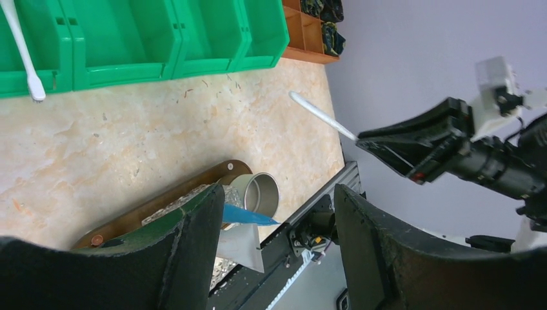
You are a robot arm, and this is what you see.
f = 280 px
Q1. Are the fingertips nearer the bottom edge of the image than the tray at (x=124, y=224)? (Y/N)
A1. N

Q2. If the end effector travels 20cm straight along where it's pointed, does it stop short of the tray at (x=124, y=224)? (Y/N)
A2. N

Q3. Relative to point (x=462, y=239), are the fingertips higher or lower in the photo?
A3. Higher

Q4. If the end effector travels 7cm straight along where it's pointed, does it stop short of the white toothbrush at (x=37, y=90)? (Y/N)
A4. Y

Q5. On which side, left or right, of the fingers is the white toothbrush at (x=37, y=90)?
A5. Left

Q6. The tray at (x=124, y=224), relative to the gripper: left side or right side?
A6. Left

